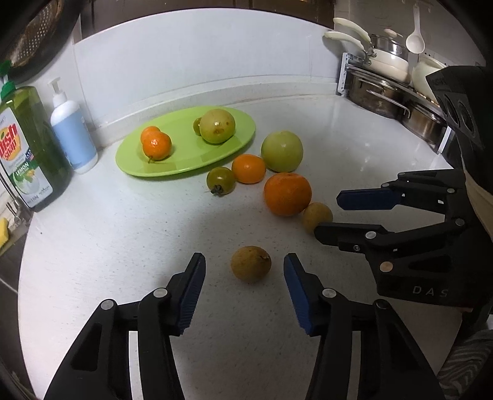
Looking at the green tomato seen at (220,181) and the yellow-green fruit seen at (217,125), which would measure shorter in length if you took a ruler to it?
The green tomato
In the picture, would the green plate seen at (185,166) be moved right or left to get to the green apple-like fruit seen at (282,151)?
Right
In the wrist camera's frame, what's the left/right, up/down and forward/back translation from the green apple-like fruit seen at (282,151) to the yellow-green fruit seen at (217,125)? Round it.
7 cm left / 4 cm up / 3 cm forward
